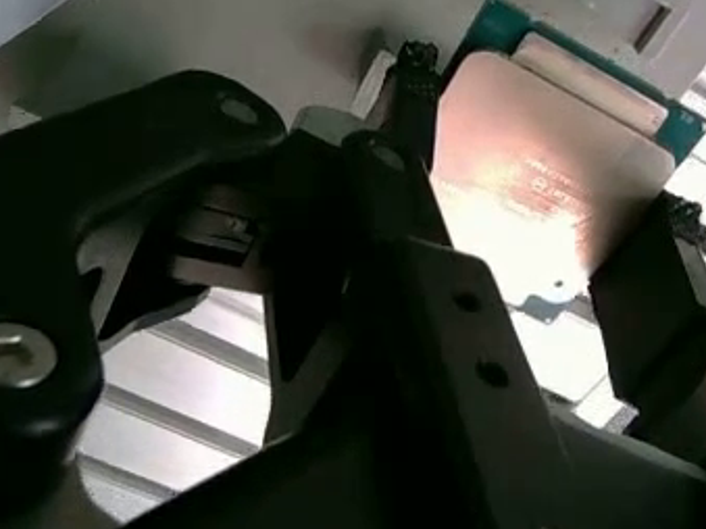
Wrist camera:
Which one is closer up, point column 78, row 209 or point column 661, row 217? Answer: point column 78, row 209
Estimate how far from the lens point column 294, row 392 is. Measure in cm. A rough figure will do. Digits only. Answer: 10
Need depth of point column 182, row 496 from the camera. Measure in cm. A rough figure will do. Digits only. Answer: 7
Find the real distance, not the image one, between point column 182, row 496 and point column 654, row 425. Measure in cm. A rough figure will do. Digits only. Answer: 7
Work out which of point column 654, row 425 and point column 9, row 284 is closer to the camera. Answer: point column 9, row 284
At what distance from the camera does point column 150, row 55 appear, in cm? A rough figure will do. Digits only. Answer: 22
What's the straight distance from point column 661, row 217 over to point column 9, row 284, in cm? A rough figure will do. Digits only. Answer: 10
